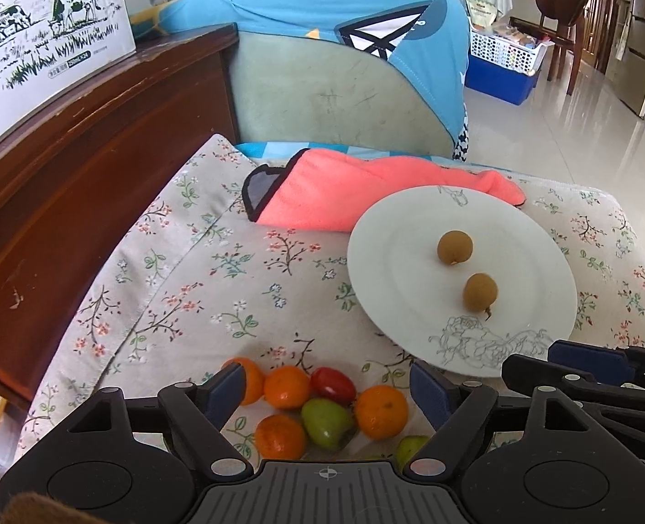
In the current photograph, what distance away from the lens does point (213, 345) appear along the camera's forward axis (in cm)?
24.1

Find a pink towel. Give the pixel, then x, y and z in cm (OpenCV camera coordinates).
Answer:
(352, 190), at (2.8, -7.0, 32.5)

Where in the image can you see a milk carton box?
(41, 30)

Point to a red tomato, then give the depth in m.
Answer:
(333,384), 0.200 m

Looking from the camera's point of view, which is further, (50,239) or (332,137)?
(332,137)

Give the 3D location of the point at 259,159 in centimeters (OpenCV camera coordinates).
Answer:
(-8.3, -13.7, 43.4)

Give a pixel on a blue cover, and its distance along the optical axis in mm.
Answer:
(306, 8), 331 mm

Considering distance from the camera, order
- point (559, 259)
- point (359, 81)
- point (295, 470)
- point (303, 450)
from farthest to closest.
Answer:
point (359, 81)
point (559, 259)
point (303, 450)
point (295, 470)

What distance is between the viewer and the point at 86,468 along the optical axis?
4.8 centimetres

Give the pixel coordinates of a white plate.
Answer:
[534,244]

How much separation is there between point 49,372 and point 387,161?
0.383m

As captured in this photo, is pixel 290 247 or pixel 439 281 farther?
pixel 290 247

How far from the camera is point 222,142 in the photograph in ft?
1.324

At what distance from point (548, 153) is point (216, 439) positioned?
1452 mm

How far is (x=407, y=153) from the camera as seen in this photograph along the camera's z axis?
437 millimetres

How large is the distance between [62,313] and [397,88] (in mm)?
434

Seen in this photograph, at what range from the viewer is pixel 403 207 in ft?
1.031

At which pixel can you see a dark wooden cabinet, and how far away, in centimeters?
(78, 153), 22.2 centimeters

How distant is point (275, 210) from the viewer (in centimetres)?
30.8

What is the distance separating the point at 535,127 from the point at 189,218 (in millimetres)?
1552

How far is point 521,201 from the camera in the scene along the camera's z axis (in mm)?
334

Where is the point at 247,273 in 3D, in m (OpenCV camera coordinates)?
(-0.064, 0.010, 0.286)

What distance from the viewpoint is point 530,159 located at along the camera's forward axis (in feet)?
3.425
